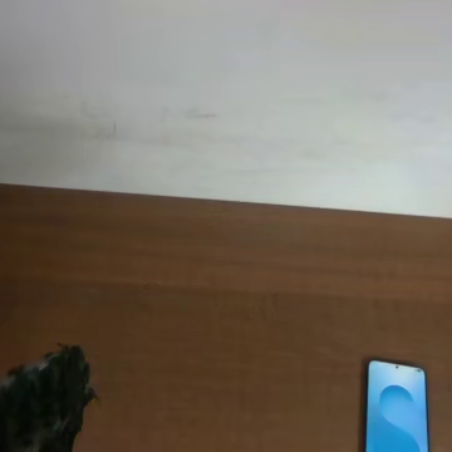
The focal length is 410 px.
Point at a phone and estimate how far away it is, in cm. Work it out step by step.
Pixel: (396, 381)
Endpoints: (367, 406), (426, 406)
Span in pixels = 426 - 367 = 59 px
Actual span ~ 7.4 cm
Depth = focal length * actual span / span in pixels = 410 * 7.4 / 59 = 51.4 cm
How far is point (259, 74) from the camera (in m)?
0.447
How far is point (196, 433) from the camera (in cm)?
46.3
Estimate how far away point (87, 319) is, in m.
0.520
